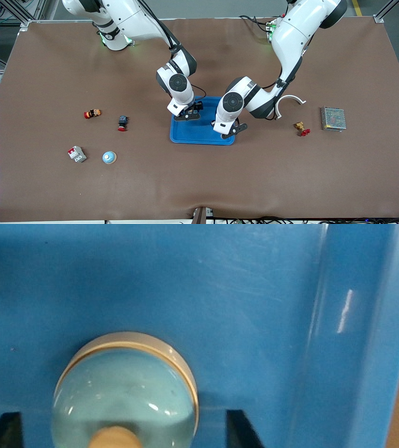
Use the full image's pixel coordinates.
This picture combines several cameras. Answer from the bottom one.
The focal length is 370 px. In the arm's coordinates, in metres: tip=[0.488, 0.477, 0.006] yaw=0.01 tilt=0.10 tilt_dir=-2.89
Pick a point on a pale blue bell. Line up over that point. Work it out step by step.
Pale blue bell: at (124, 412)
Where the gripper would land: (124, 419)
Gap right in the image: about 0.005 m
Gap up in the image: about 0.019 m
Image right, in the arm's axes = (cos(yaw), sin(yaw)) = (cos(0.01), sin(0.01)) = (1.000, 0.010)
Image up, in the arm's axes = (-sin(yaw), cos(yaw)) = (-0.010, 1.000)
Move = gap right * image right + gap up * image up = 0.005 * (1.000, 0.010) + 0.019 * (-0.010, 1.000) = (0.005, 0.019) m
Target = tip + move = (0.488, 0.477) + (0.005, 0.019) = (0.493, 0.496) m
Distance to move = sqrt(0.005^2 + 0.019^2) = 0.01965 m
Lined up to begin with (within 0.02 m)? 0.01965 < 0.02, so yes
